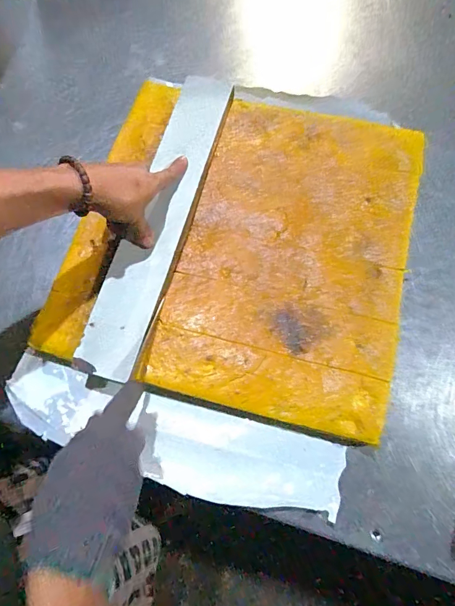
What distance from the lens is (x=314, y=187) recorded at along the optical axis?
0.527m

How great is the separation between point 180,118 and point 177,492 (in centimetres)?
49.0

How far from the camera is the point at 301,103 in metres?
0.564

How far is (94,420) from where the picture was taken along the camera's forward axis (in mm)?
461

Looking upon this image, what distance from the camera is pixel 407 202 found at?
1.674 ft

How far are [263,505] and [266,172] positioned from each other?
1.386 feet

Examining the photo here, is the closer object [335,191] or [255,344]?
[255,344]

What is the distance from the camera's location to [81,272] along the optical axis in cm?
49.4

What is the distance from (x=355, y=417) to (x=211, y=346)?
0.183 meters

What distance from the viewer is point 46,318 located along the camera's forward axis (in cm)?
48.2

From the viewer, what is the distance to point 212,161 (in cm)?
53.1

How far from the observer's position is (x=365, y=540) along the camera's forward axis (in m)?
0.430

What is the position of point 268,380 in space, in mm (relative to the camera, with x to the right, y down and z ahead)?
(48, 91, 445)

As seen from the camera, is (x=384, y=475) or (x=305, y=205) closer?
(x=384, y=475)

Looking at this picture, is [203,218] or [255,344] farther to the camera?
[203,218]

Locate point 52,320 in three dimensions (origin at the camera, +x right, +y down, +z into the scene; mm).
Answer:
(-219, 22, 478)

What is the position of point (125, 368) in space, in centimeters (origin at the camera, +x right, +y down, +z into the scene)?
(-11.6, 7.5, 43.3)

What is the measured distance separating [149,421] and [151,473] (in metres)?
0.058

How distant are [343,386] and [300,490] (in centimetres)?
12.7

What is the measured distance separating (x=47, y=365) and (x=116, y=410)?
106mm

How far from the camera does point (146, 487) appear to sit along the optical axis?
42.7 centimetres
